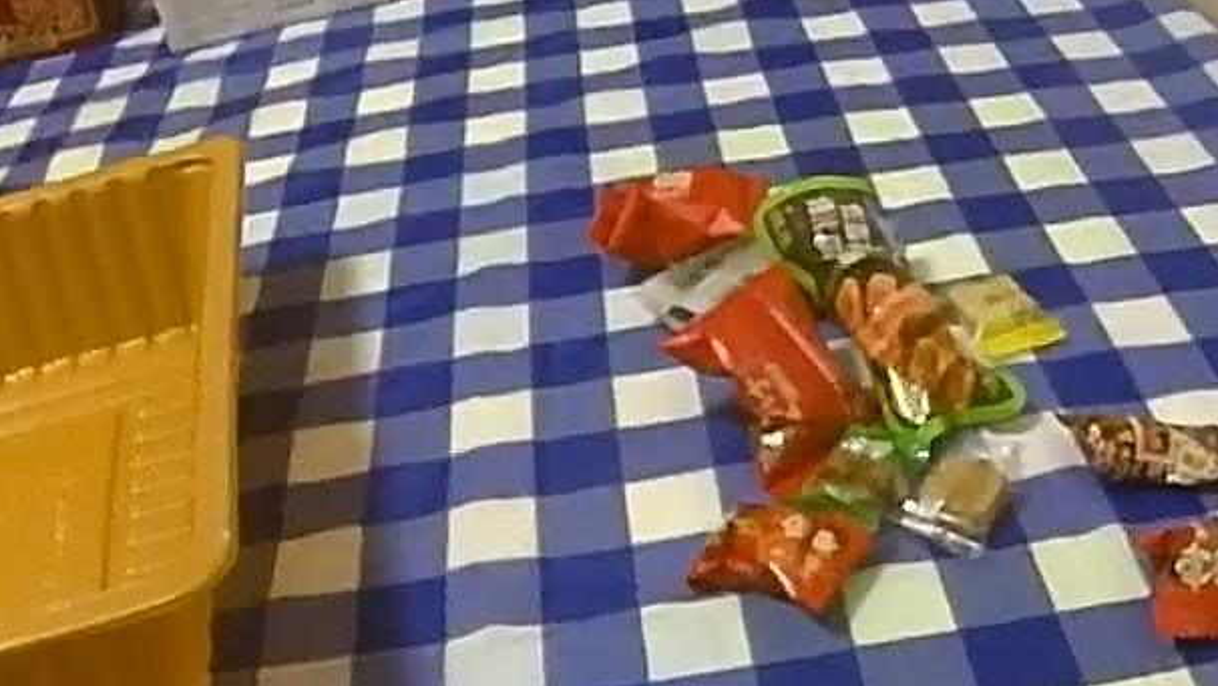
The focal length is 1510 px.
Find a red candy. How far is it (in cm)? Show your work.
Pixel: (1206, 582)
Endpoints: (1187, 519), (1215, 647)
Span in the image = sqrt((1215 - 1187)^2 + (647 - 519)^2) = 131 px
True span ≈ 3.5 cm
Distance from the camera = focal length * true span / span in the image = 1510 * 3.5 / 131 = 40.3 cm
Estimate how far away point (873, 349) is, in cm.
46.3
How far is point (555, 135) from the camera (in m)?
0.64
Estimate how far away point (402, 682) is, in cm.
39.9
